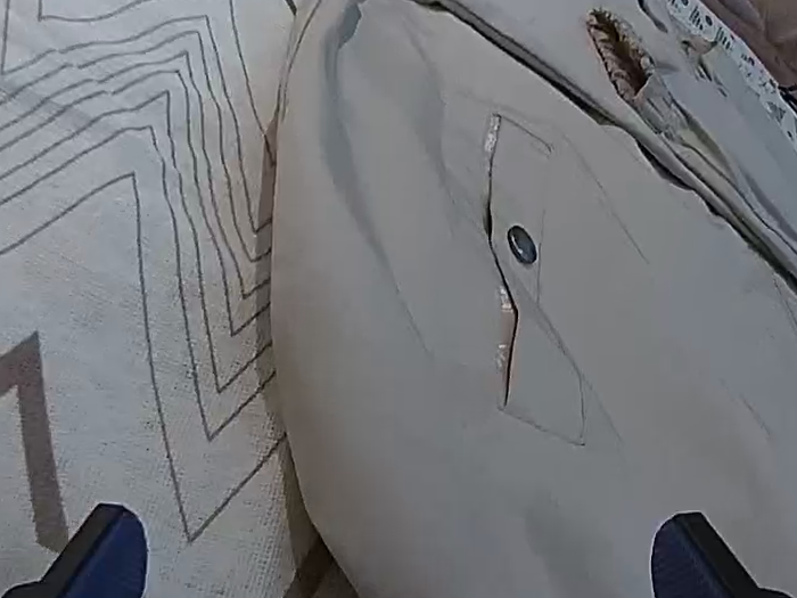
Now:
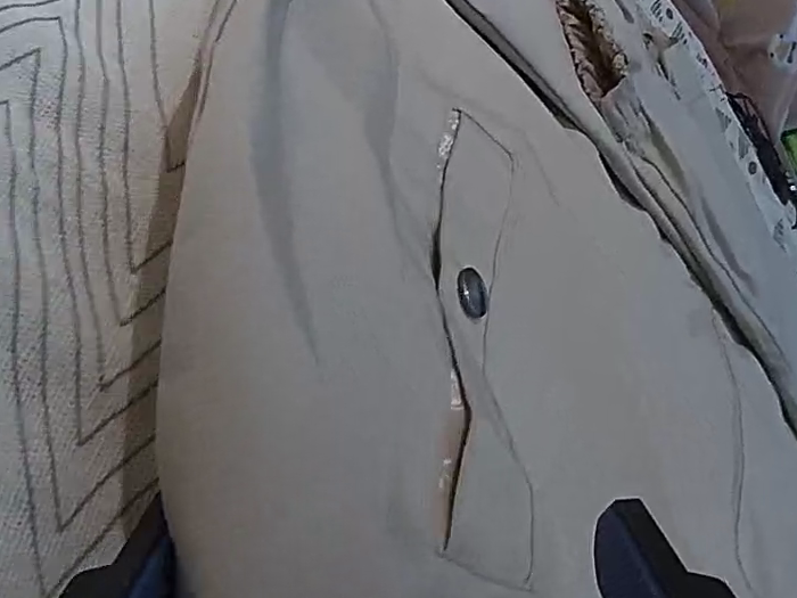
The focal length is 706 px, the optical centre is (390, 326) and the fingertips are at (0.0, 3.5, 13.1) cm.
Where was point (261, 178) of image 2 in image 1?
[333, 168]
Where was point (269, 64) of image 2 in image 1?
[330, 90]
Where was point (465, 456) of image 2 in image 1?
[516, 342]
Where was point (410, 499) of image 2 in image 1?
[473, 372]
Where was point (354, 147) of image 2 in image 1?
[410, 146]
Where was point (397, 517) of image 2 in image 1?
[464, 384]
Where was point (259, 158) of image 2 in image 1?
[330, 155]
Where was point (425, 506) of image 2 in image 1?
[486, 376]
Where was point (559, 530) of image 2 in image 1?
[615, 423]
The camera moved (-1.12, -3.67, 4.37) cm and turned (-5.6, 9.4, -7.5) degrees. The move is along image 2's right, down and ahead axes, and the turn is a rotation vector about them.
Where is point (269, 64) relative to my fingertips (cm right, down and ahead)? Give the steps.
Same point in image 1: (330, 90)
Lens distortion: large, but it has little effect on this depth
Corrected for the turn = (330, 90) rotated by (5.6, -9.4, 7.5) degrees = (245, -11)
Disparity in y = -11 - 64 = -75 px
Pixels from centre = -11 - 326 = -337 px
Depth = (focal length * move down - pixels from centre * move ahead) / disparity = (706 * (-3.67) - (-337) * 4.37) / (-75) = (-2591.02 - (-1472.69)) / (-75) = -1118.33 / (-75) = 14.9 cm
Right of the camera ≈ -2.7 cm
Down from the camera ≈ -5.9 cm
From the fingertips = (right, down, depth) - fingertips = (-2.7, -5.9, 14.9) - (0.0, 3.5, 13.1) = (-2.7, -9.4, 1.8) cm
Between the fingers? no
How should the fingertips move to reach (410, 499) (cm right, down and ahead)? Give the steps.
Same point in image 1: (473, 372)
Lens distortion: small
Corrected for the turn = (473, 372) rotated by (5.6, -9.4, 7.5) degrees = (355, 306)
Disparity in y = 306 - 499 = -193 px
Pixels from centre = 306 - 326 = -20 px
Depth = (focal length * move down - pixels from centre * move ahead) / disparity = (706 * (-3.67) - (-20) * 4.37) / (-193) = (-2591.02 - (-87.4)) / (-193) = -2503.62 / (-193) = 13.0 cm
Right of the camera = (x - centre x) * depth / focal length = (410 - 390) * 13.0 / 706 = 0.4 cm
Down from the camera = (y - centre y) * depth / focal length = (499 - 326) * 13.0 / 706 = 3.2 cm
From the fingertips = (right, down, depth) - fingertips = (0.4, 3.2, 13.0) - (0.0, 3.5, 13.1) = (0.4, -0.3, -0.1) cm
Between the fingers? yes
